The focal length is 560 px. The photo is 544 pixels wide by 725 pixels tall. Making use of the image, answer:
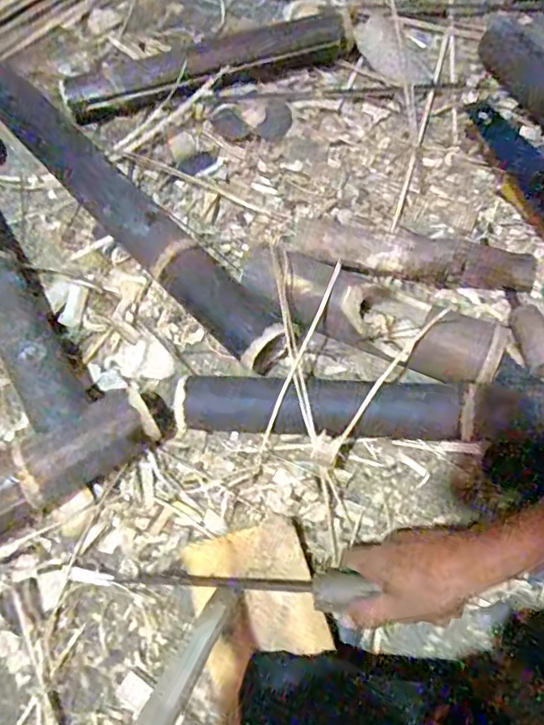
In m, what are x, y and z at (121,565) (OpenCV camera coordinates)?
(-0.153, 0.209, 0.581)

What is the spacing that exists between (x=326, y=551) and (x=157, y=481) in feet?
0.632

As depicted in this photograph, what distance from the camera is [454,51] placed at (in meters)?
0.828

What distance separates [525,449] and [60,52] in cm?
88.2

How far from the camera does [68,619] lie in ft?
1.843

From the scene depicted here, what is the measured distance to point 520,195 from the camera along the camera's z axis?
2.404 feet

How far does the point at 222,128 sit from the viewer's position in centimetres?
78.5

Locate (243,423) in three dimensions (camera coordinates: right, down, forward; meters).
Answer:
(-0.031, 0.068, 0.620)

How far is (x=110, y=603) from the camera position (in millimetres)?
569

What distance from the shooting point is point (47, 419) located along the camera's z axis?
22.28 inches

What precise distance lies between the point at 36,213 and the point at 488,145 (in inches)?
24.12

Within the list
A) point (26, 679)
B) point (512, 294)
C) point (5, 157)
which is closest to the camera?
point (26, 679)

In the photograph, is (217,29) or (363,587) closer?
(363,587)

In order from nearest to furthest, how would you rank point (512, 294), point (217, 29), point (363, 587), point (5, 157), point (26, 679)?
1. point (363, 587)
2. point (26, 679)
3. point (512, 294)
4. point (5, 157)
5. point (217, 29)

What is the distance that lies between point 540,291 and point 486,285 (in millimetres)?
68

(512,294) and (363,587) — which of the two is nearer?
(363,587)

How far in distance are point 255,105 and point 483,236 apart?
1.191ft

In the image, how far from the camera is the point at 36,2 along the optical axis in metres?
0.900

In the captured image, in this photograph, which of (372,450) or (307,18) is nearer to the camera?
(372,450)

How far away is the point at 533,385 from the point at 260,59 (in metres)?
0.585

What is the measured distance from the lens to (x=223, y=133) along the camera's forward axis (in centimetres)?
78.5

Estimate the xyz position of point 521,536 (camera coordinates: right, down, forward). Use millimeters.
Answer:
(213, 149, 468)

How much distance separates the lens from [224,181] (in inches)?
29.65
